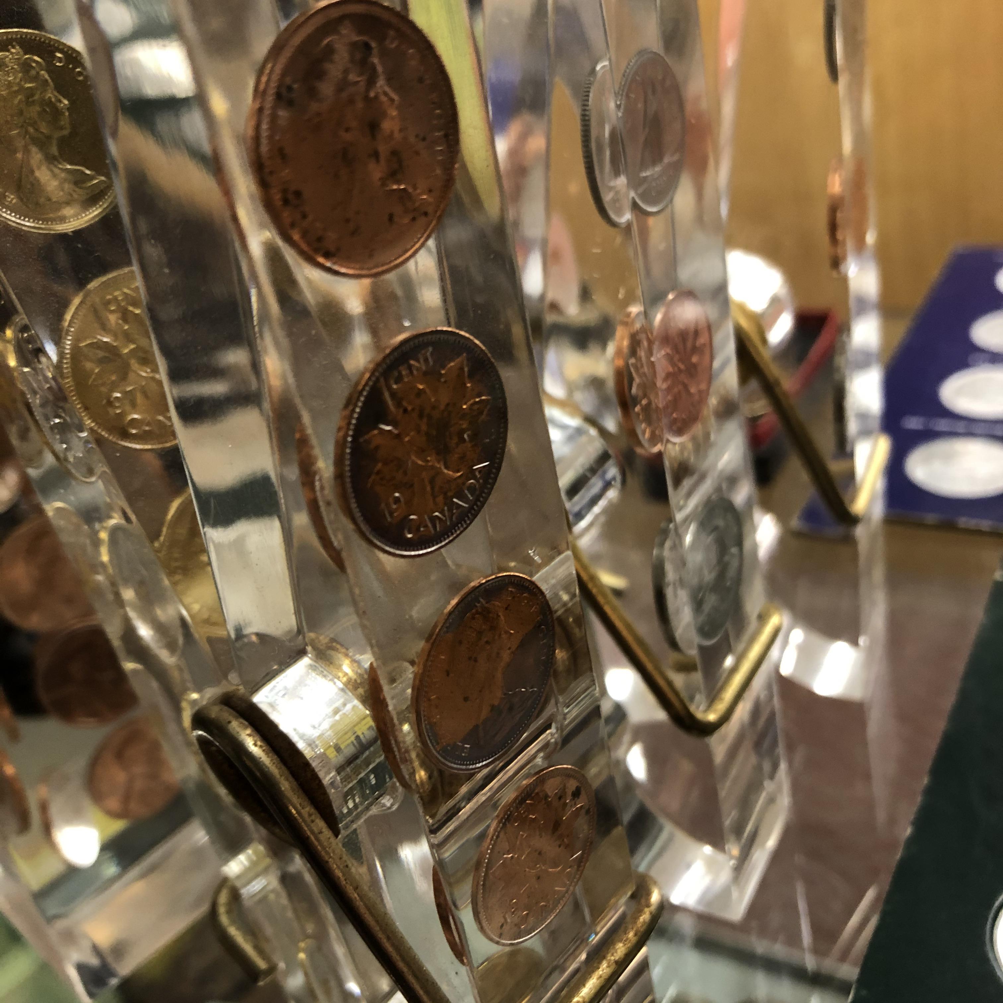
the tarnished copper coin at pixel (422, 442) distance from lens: 14.9 cm
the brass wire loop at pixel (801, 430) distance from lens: 25.6 cm
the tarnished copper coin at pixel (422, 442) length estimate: 2.1 cm
